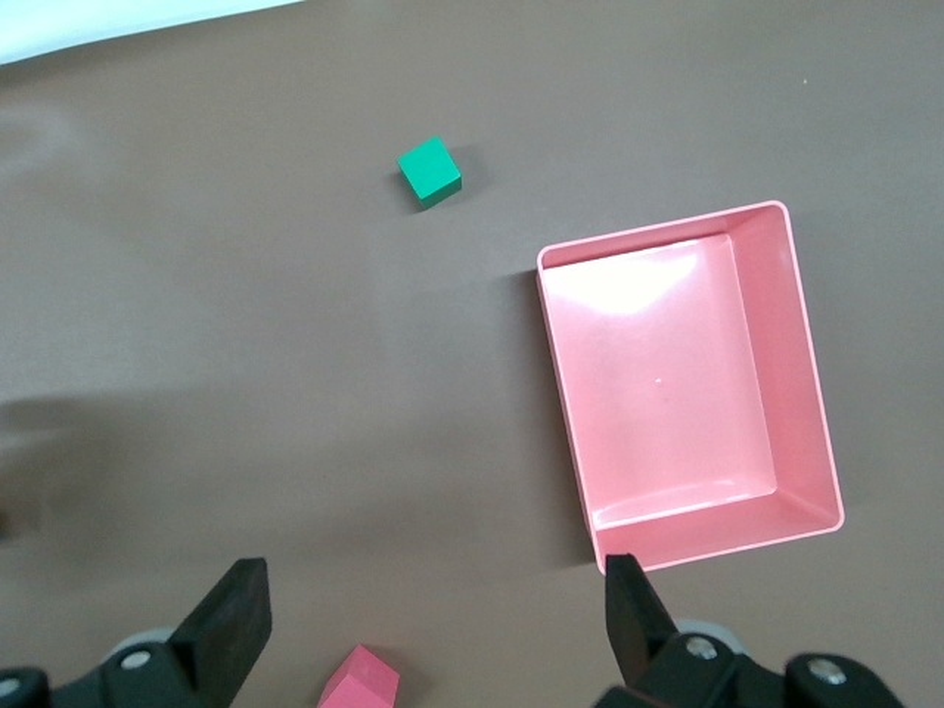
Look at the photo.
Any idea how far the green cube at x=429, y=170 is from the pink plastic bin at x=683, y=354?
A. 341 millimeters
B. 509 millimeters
A
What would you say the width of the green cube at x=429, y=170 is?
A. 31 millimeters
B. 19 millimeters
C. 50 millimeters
C
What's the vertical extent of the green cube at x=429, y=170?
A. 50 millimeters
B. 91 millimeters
A
